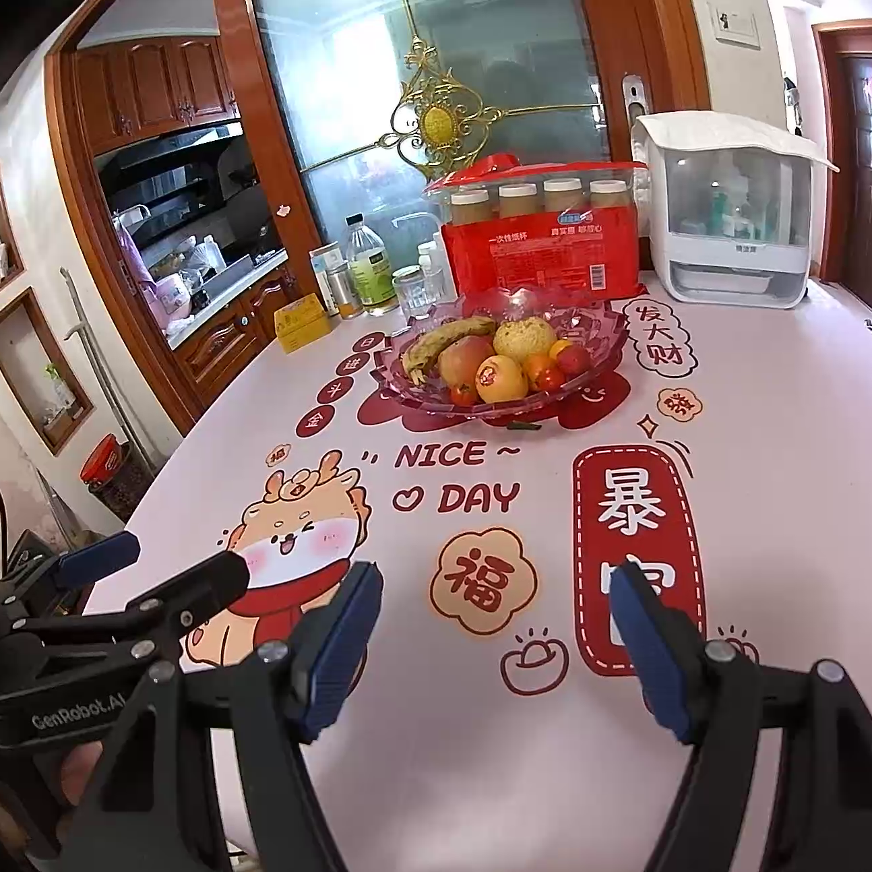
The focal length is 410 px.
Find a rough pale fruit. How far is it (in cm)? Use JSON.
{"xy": [524, 338], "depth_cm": 43.8}
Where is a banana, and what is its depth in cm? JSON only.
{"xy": [447, 340], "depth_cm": 46.7}
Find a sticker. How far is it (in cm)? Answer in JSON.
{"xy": [488, 376], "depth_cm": 40.1}
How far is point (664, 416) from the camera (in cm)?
39.1
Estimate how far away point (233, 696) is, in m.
0.061
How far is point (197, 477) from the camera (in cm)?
47.6
